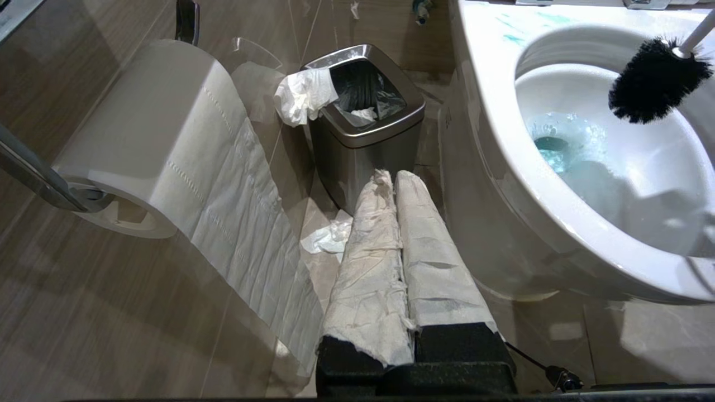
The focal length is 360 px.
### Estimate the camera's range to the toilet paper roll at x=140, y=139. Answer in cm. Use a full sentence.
The camera sees the toilet paper roll at x=140, y=139 at a depth of 17.8 centimetres.

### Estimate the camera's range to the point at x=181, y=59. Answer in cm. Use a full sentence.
The camera sees the point at x=181, y=59 at a depth of 20.5 centimetres.

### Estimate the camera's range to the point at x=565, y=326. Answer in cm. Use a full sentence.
The camera sees the point at x=565, y=326 at a depth of 75.0 centimetres.

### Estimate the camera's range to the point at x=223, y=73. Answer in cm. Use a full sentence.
The camera sees the point at x=223, y=73 at a depth of 22.2 centimetres.

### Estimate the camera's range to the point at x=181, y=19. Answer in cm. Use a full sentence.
The camera sees the point at x=181, y=19 at a depth of 21.9 centimetres.

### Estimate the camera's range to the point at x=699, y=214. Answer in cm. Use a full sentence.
The camera sees the point at x=699, y=214 at a depth of 46.2 centimetres.

